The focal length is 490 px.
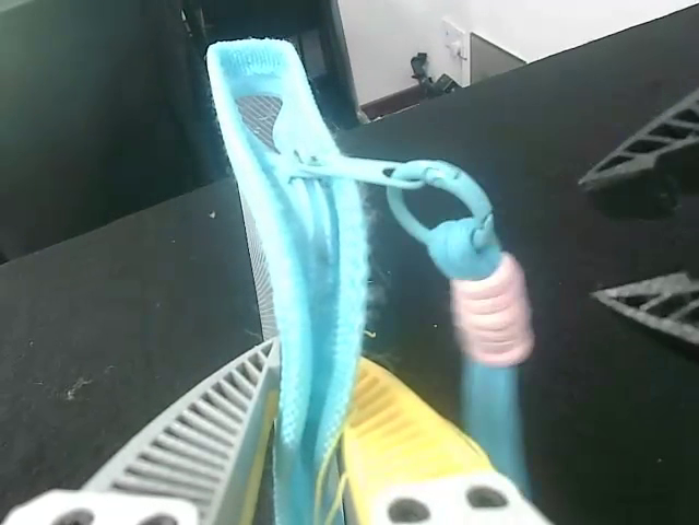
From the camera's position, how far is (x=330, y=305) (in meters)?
0.105

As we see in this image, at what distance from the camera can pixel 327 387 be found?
9.9cm

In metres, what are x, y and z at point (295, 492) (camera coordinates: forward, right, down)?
(0.101, -0.011, 0.047)

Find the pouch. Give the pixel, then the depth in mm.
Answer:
(318, 329), 103 mm

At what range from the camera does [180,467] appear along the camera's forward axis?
0.260 ft

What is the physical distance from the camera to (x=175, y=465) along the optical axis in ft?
0.260

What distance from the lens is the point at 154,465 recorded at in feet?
0.261

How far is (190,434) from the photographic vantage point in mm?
86

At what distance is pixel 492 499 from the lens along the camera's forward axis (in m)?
0.079

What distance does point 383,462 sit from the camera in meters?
0.086
